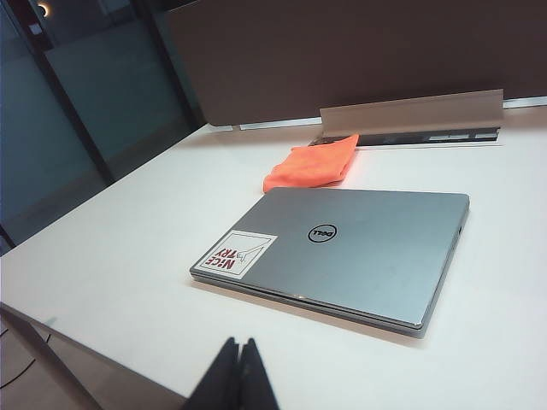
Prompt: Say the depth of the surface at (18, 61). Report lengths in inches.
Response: 103.7 inches

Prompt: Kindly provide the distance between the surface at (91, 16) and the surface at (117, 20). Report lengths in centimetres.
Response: 22.4 centimetres

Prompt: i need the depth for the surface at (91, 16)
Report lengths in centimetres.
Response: 300.4 centimetres

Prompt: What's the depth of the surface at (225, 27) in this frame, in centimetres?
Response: 92.8 centimetres

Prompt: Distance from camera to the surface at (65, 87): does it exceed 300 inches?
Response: No

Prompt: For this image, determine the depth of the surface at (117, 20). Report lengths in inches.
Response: 125.1 inches

